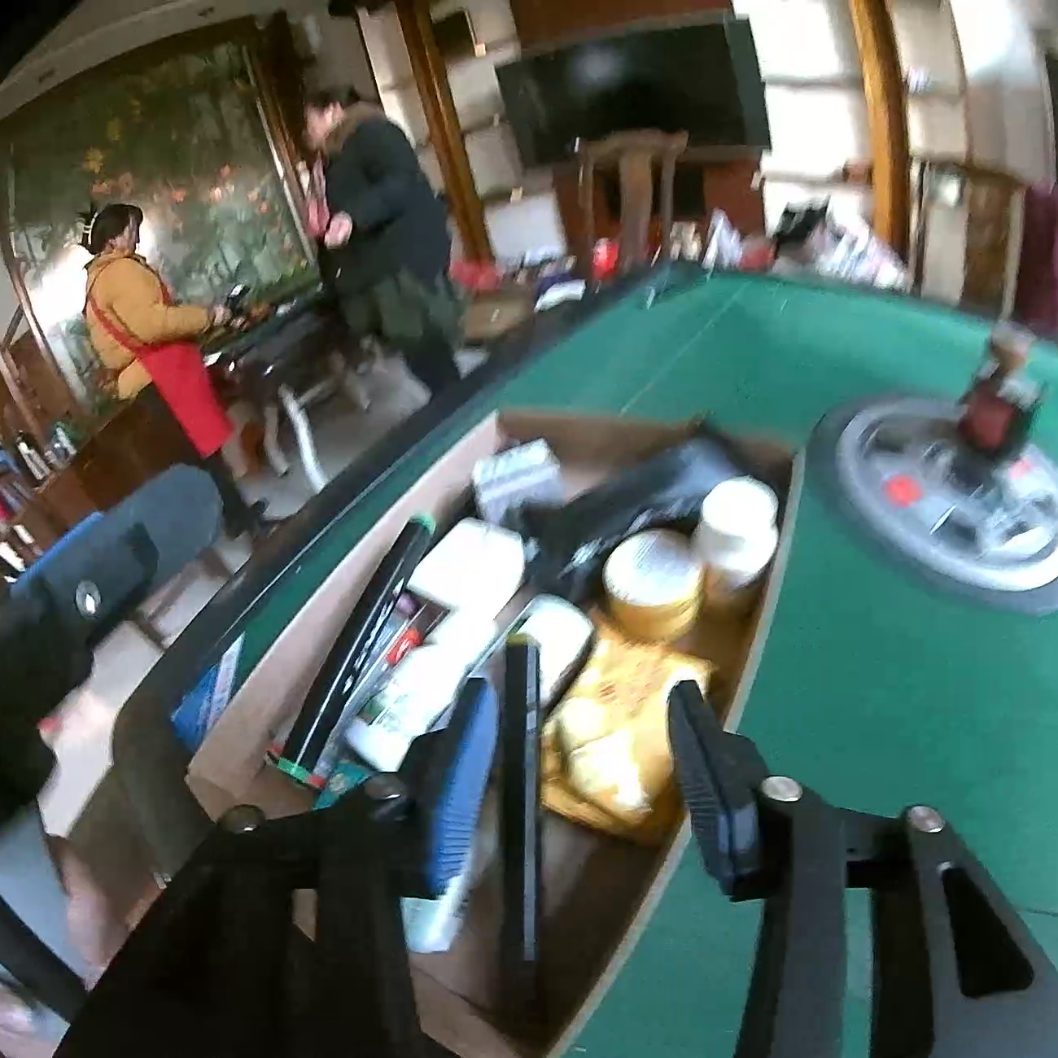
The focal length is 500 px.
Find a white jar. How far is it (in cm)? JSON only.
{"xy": [737, 538], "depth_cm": 18.9}
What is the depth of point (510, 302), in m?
2.236
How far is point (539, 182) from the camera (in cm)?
205.9
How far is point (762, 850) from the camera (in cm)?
6.5
